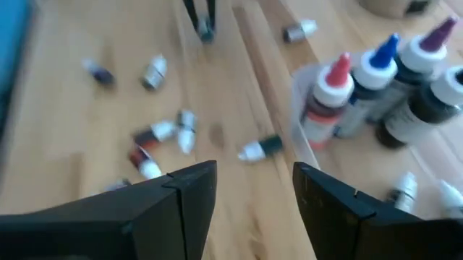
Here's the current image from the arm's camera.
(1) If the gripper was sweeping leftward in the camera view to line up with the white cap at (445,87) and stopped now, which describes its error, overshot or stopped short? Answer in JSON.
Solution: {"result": "overshot"}
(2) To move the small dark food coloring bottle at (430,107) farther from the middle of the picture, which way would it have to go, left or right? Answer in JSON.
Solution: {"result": "right"}
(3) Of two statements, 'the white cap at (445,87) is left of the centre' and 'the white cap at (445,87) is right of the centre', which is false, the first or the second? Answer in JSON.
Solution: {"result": "the first"}
